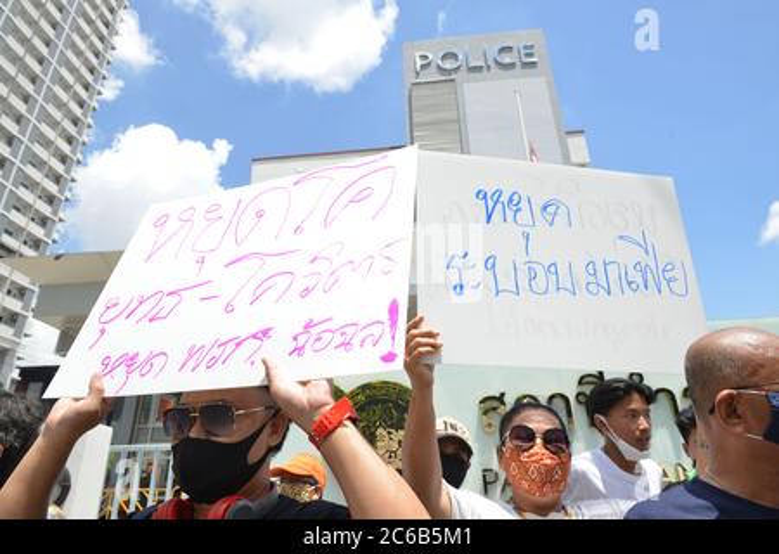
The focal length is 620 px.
the patterned orange face mask at pixel (x=537, y=470) grasp width ... 11.6 centimetres
the sunglasses at pixel (x=206, y=416) actual length ... 14.8 centimetres
